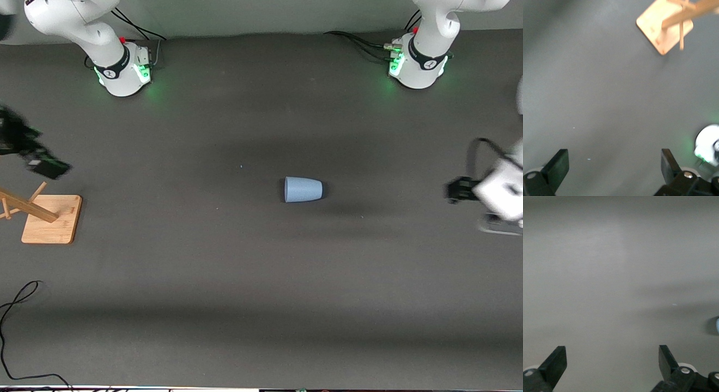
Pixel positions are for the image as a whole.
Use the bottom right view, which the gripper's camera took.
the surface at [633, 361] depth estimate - 557 millimeters.
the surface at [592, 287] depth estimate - 512 millimeters.
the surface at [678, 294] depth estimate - 495 millimeters.
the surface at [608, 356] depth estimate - 561 millimeters.
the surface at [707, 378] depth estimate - 103 millimeters.
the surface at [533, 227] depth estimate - 488 millimeters.
